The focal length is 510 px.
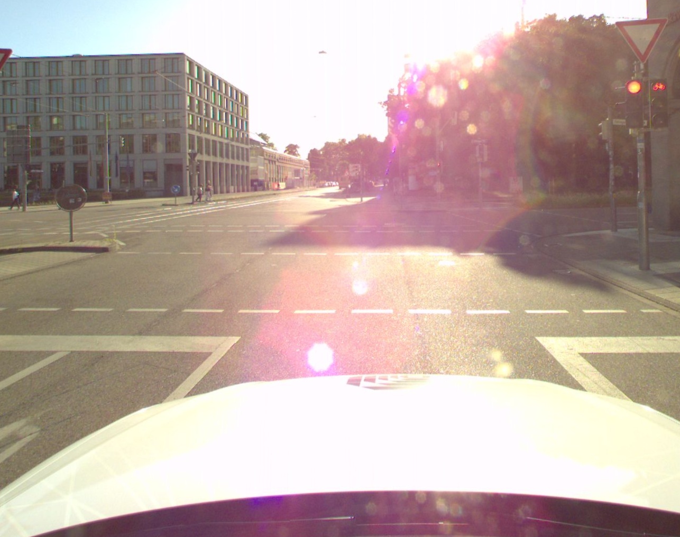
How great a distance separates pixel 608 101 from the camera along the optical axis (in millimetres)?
39217

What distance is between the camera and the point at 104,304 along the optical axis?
7.09 metres

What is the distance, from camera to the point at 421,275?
8.66m

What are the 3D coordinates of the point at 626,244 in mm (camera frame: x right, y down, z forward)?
(6355, -507, 10947)

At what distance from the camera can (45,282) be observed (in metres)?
8.65

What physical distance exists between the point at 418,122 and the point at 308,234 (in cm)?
3223

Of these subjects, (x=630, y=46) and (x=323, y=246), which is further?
(x=323, y=246)

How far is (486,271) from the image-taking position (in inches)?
355

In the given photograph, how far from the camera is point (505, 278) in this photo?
831 cm

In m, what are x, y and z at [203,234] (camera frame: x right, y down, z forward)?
(-4.04, -1.05, 15.86)

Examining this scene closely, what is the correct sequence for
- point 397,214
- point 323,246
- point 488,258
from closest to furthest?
1. point 488,258
2. point 323,246
3. point 397,214

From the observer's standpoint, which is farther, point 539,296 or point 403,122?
point 403,122

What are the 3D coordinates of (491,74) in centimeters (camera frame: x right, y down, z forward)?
(1261, -1583, 3983)

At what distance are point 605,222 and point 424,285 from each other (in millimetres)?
12283

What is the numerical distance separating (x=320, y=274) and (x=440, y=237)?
6.41 metres

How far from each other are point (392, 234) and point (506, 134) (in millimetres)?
30082

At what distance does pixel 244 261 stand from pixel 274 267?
0.90 meters

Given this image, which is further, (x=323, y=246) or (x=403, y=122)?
(x=403, y=122)

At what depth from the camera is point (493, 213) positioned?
22.1 m

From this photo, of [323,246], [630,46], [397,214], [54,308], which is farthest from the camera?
[397,214]

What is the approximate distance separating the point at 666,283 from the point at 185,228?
14.9m

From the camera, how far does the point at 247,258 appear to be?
36.0 feet

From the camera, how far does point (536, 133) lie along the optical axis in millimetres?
41858
